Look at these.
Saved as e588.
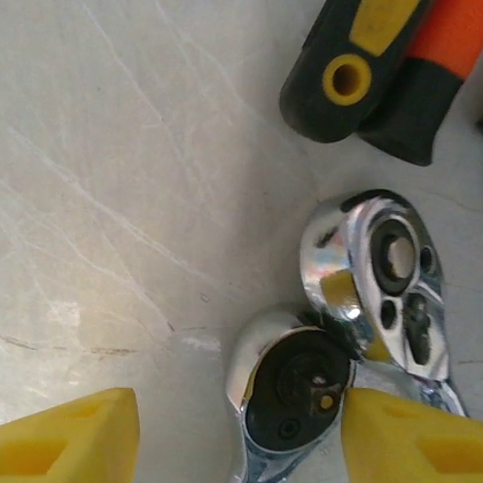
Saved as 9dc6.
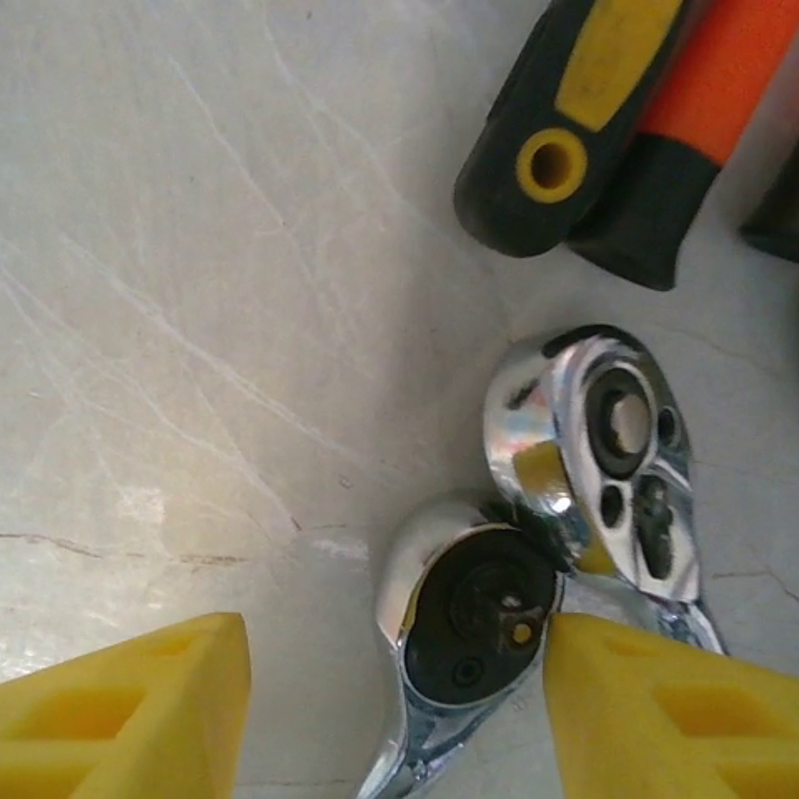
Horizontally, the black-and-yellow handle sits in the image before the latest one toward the right.
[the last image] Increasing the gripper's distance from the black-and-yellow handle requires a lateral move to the left.
